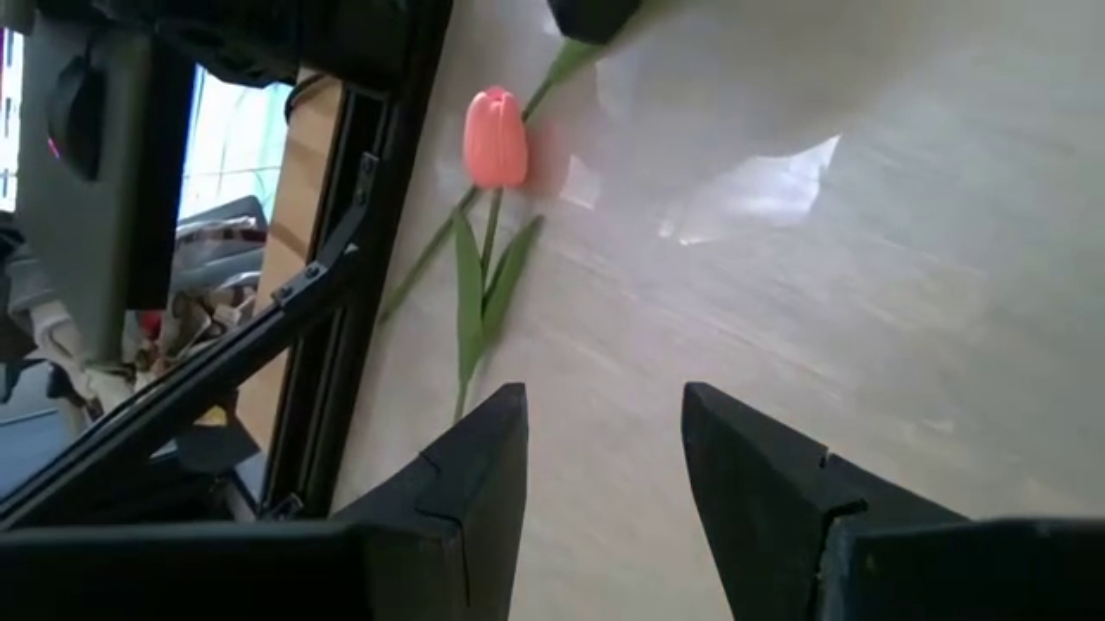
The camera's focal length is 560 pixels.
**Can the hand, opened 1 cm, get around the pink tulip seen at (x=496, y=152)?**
Nope

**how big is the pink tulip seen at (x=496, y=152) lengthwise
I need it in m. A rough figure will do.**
0.05 m, roughly.

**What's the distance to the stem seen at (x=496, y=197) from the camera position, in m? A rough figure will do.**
Around 0.30 m.

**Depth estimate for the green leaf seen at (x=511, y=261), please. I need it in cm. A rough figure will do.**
About 29 cm.

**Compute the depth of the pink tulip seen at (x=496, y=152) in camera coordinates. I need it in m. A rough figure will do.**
Around 0.27 m.

